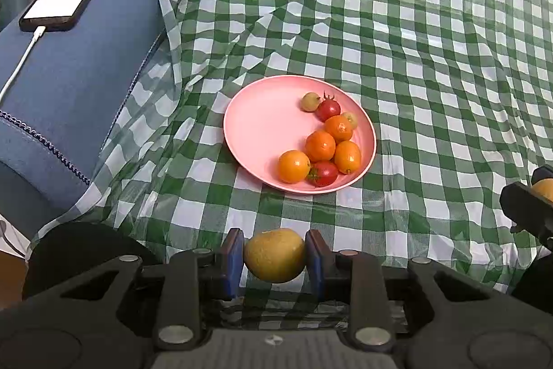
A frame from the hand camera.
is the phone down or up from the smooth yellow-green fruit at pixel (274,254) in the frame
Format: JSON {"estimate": "up"}
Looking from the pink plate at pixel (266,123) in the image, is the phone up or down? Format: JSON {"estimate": "up"}
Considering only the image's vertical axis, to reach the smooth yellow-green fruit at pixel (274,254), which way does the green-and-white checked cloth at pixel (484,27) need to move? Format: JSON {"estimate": "down"}
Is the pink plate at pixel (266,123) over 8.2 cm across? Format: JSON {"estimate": true}
